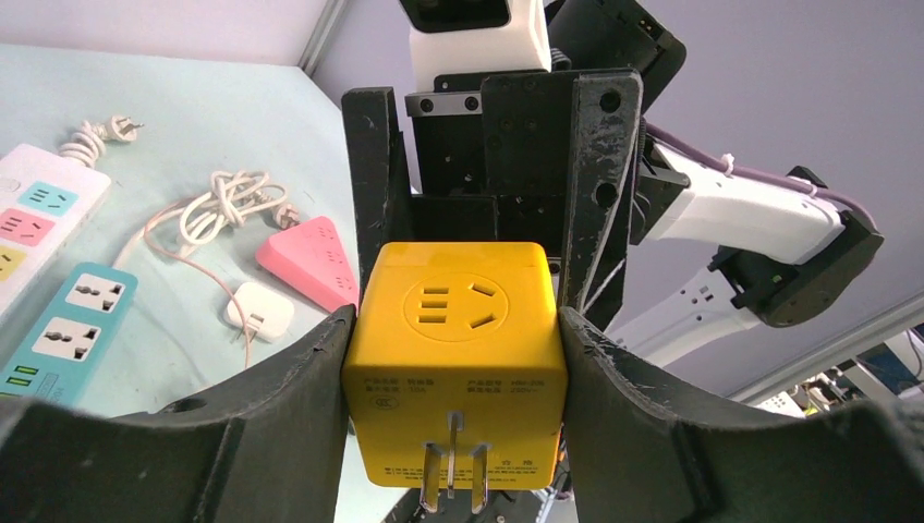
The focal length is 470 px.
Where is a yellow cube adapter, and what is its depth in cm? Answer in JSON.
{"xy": [452, 360], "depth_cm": 12.0}
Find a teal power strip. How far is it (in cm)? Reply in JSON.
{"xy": [60, 327], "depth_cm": 37.0}
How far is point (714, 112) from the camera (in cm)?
68.5
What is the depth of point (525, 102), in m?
0.184
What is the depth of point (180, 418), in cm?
6.5
